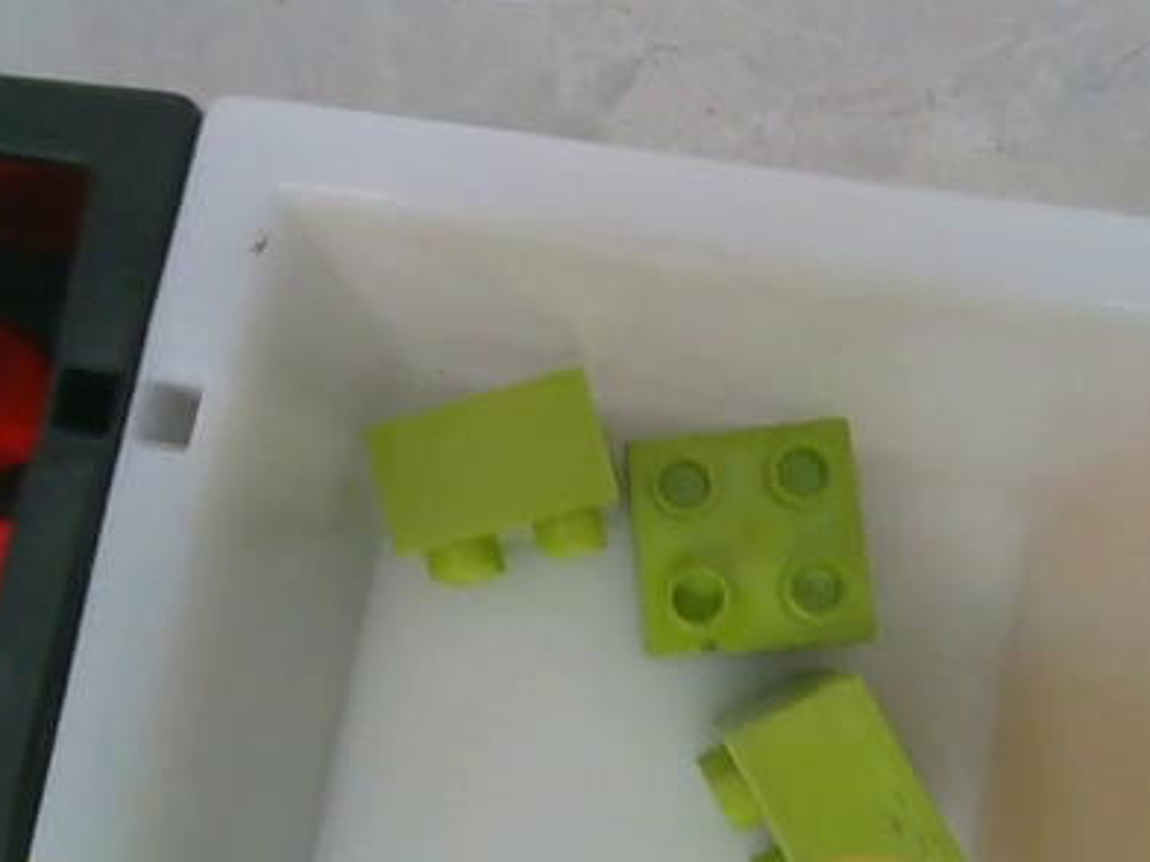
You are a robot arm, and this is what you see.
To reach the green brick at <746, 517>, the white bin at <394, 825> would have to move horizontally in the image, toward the right.
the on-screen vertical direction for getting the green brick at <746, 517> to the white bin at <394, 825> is down
